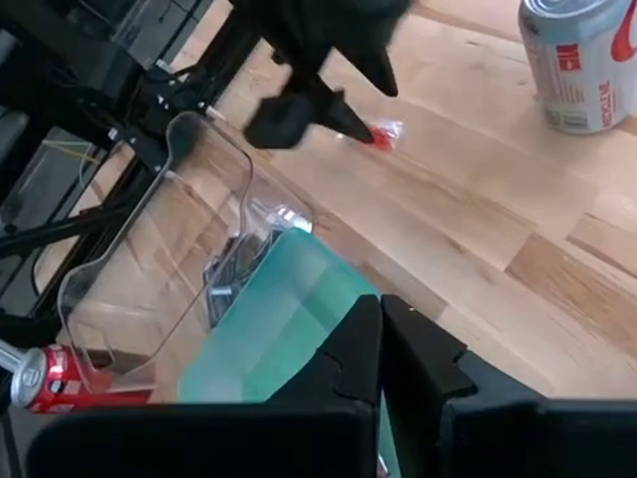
Comparing the point at (239, 120) and the point at (15, 96), the more distant object is the point at (15, 96).
The range from the camera to the point at (327, 174) is 17.9 inches.
From the viewpoint of this photo, the point at (394, 321) is 3.4 inches away.
The distance between the lens and the point at (242, 98) is 23.2 inches.
The estimated depth of the point at (434, 56) from the camera is 16.7 inches.
The point at (394, 321) and the point at (385, 234) are 12.1 inches apart.
The estimated distance from the point at (239, 120) to the point at (327, 174) is 7.4 inches.
